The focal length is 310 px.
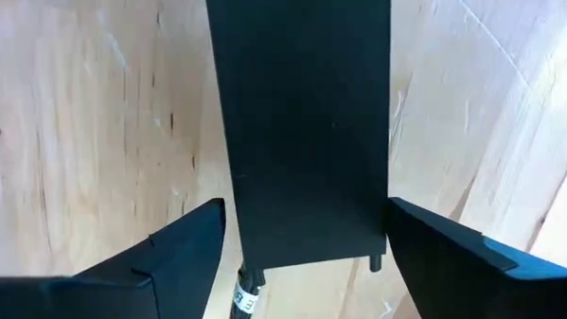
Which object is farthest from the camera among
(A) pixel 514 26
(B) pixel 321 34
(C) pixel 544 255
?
(C) pixel 544 255

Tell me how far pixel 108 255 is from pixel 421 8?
18.4 centimetres

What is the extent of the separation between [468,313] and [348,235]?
0.05 meters

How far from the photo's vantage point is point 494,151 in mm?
142

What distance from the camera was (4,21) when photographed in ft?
0.40

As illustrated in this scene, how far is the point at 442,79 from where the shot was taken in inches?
5.15

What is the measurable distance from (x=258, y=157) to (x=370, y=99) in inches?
1.58

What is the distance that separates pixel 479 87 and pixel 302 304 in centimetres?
13.8

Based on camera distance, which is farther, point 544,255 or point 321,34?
point 544,255

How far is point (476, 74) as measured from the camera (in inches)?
5.11

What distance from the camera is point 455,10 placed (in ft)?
0.40

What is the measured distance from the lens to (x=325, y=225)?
0.11m

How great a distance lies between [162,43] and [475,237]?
4.94 inches

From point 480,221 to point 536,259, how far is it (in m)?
0.10

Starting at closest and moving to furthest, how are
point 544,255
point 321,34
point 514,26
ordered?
1. point 321,34
2. point 514,26
3. point 544,255

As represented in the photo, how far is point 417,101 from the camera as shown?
13.4cm

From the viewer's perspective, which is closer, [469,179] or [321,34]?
[321,34]

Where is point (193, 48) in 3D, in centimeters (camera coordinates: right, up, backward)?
(-3.6, 4.4, -12.5)

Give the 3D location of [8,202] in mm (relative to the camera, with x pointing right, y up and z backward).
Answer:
(-133, -21, -148)

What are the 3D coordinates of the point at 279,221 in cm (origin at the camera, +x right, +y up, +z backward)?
(-0.1, -2.2, -10.8)

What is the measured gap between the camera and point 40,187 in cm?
14.6

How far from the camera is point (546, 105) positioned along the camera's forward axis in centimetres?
13.4
